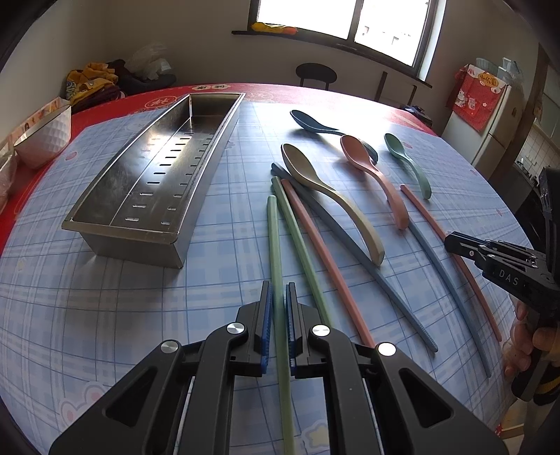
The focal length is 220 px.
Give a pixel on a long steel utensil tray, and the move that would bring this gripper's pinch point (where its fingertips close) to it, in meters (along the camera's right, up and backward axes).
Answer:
(105, 229), offset (-0.101, 0.037, 0.034)

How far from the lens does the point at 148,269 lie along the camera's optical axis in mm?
128

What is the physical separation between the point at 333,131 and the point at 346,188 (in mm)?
114

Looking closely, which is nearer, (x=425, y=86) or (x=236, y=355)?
(x=236, y=355)

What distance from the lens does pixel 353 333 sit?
12.0 centimetres

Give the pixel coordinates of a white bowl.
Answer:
[46,137]

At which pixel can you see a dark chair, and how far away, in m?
(315, 75), 1.009 m

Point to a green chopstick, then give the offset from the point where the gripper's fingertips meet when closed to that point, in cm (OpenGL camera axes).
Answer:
(274, 245), offset (-0.3, 2.6, -2.3)

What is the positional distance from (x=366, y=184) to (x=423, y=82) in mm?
1823

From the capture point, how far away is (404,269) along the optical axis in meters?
0.157

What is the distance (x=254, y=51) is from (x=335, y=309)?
4.365ft

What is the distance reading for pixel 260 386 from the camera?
9.4cm

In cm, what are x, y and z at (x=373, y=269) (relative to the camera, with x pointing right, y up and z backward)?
(7.1, -2.8, -14.9)

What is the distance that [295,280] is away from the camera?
0.460ft

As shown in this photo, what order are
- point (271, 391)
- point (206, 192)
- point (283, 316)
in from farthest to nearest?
point (206, 192) > point (283, 316) > point (271, 391)

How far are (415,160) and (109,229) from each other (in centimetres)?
42.7

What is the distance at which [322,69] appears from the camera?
97.9 centimetres

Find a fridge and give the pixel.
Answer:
(493,120)

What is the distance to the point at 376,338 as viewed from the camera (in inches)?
4.66

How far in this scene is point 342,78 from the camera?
1.114m

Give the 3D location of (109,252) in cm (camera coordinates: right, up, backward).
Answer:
(-12.3, -1.5, -12.1)

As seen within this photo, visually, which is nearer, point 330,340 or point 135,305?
point 330,340
